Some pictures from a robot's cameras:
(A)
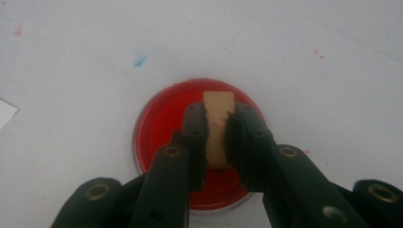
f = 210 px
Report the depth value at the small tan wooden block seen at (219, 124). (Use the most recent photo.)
9.6 cm

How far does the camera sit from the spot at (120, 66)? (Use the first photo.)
14.8 cm

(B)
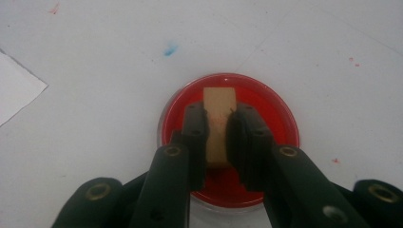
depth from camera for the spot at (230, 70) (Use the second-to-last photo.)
15.3 cm

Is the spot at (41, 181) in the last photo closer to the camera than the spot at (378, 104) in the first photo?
Yes

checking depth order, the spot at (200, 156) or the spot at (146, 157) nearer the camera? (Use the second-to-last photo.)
The spot at (200, 156)

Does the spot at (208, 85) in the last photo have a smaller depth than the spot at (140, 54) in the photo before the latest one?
Yes

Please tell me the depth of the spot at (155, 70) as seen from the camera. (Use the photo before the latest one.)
14.9 cm

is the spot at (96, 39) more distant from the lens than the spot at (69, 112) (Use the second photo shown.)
Yes

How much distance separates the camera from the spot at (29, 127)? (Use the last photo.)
12.2 cm

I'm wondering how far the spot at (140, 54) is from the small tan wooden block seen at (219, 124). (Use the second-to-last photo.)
9.3 cm

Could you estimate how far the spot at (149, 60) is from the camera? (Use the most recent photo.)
14.5 cm

